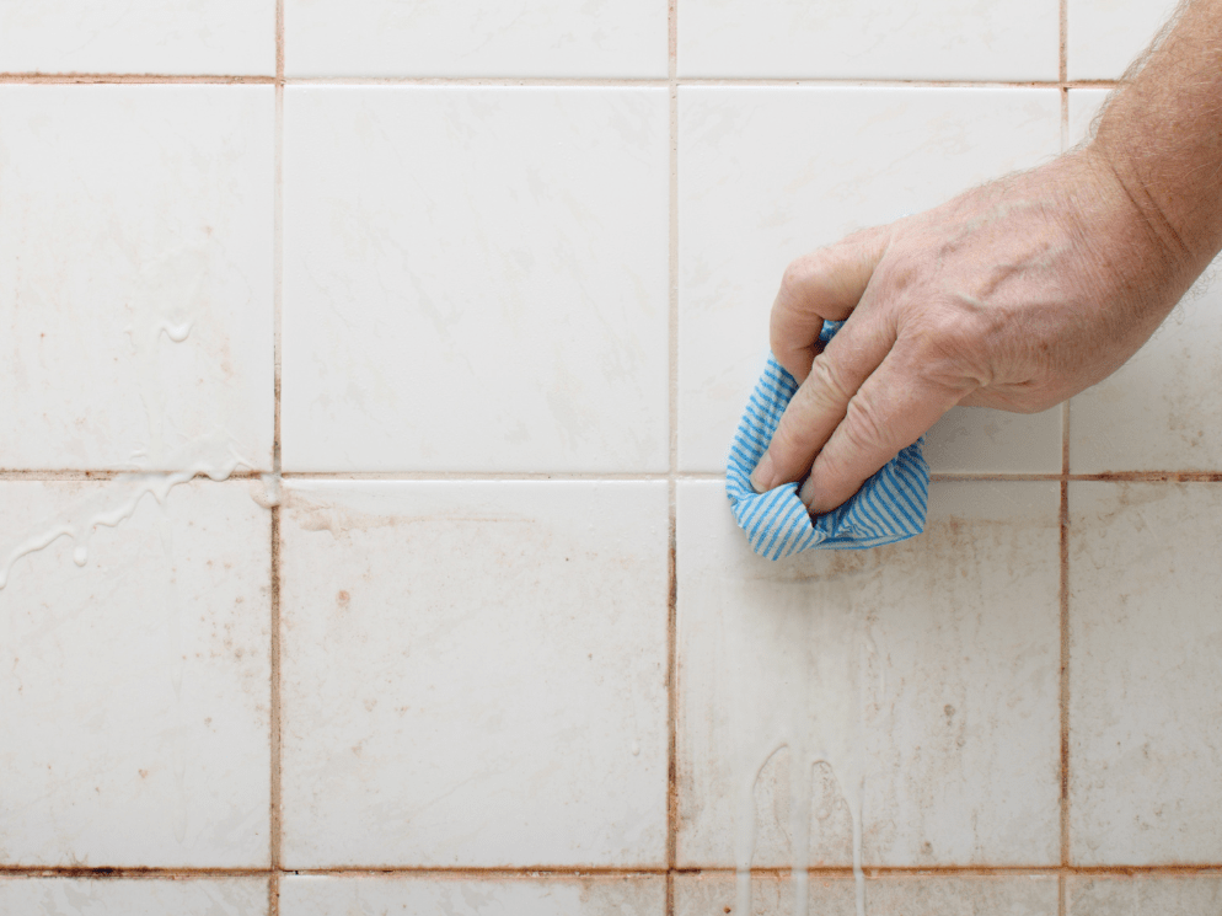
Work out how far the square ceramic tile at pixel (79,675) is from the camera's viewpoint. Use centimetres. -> About 37.4 centimetres
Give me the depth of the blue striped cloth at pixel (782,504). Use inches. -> About 13.8 inches
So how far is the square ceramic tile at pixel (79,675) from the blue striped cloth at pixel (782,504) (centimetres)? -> About 27.1 centimetres
